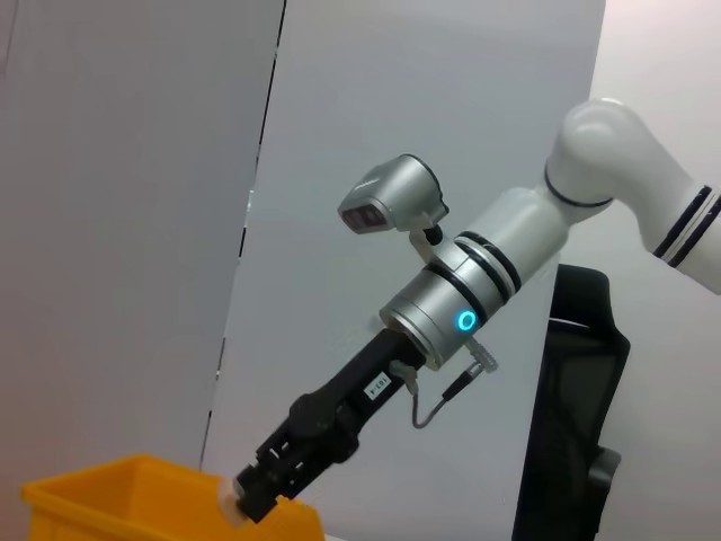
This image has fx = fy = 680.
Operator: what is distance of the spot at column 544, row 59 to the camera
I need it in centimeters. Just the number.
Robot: 85.3
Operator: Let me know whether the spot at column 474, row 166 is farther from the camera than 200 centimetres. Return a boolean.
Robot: false
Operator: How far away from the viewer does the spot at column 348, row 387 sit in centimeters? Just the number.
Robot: 50.0
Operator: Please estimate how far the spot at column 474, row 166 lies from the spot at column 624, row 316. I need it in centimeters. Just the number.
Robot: 189.1
